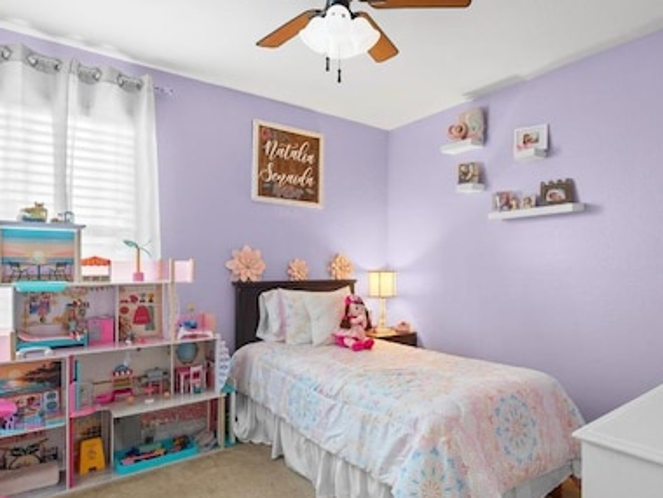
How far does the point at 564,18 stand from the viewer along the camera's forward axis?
2.51 meters

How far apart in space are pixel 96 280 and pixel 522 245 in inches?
117

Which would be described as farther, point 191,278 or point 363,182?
point 363,182

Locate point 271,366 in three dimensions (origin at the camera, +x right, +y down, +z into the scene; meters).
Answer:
(-0.40, 0.82, 3.09)

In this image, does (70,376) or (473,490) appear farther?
(70,376)

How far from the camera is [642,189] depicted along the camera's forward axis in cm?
259

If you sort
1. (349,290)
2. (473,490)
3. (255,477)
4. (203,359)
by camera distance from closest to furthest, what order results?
(473,490) → (255,477) → (203,359) → (349,290)

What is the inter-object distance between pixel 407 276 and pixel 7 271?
3.10 metres

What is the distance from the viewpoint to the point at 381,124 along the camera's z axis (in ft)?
15.0

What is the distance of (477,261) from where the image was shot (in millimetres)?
3652

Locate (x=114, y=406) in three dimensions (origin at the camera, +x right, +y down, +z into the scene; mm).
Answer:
(-1351, 1005, 2915)

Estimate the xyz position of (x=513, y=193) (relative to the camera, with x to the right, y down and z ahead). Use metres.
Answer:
(1.47, -0.44, 3.38)

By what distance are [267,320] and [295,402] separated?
105 centimetres

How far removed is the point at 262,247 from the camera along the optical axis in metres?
3.88

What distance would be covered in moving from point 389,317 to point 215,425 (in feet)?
6.55

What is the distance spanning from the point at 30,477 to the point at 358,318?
2234mm

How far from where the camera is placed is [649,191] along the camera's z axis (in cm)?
256

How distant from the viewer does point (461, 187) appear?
3.67 metres

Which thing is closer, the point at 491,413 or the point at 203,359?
the point at 491,413

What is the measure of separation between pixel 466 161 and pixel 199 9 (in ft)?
7.58

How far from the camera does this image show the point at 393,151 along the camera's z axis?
464 centimetres

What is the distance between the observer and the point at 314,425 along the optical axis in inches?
98.2

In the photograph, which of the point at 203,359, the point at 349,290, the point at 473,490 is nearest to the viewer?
the point at 473,490
